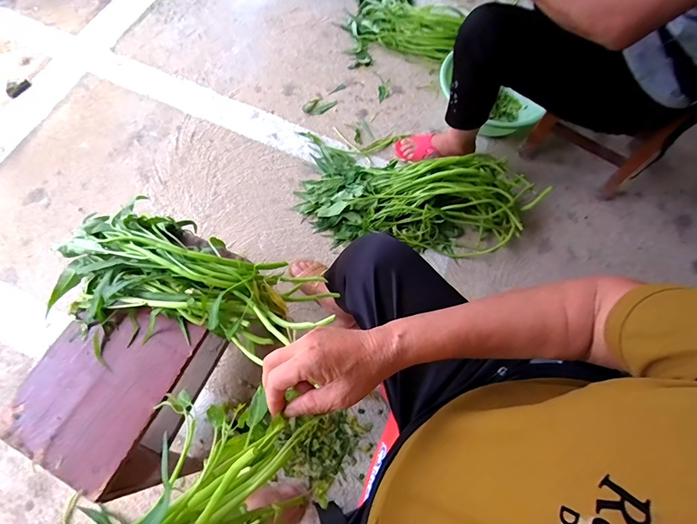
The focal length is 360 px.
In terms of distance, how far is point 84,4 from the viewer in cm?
128.9

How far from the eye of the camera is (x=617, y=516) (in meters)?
0.193

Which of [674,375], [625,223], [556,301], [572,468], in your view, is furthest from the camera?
[625,223]

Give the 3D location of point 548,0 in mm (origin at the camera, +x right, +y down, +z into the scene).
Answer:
(348, -456, 636)

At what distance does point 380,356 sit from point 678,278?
3.826 feet

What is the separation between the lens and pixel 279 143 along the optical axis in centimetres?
110.2

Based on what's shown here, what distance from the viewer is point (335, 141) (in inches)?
43.70

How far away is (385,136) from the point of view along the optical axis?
3.658ft

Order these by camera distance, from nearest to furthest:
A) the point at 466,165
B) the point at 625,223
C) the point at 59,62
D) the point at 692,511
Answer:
1. the point at 692,511
2. the point at 466,165
3. the point at 625,223
4. the point at 59,62

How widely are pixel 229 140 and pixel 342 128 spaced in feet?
1.138

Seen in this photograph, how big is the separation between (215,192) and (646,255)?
1237 millimetres

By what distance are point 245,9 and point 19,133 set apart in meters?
0.831

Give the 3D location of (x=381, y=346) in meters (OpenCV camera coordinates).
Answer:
(0.029, 0.075, 0.324)

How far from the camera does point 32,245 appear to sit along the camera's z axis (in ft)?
3.178

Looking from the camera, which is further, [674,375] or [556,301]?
[556,301]

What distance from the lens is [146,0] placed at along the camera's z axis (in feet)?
4.269

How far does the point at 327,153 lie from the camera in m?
1.069

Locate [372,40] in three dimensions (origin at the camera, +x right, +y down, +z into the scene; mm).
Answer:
(81, -749, 1234)

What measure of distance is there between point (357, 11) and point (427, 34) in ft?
0.900

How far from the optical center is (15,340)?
0.877 meters

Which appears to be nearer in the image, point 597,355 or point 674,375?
point 674,375

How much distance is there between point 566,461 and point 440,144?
0.914 m

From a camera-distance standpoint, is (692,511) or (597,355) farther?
(597,355)
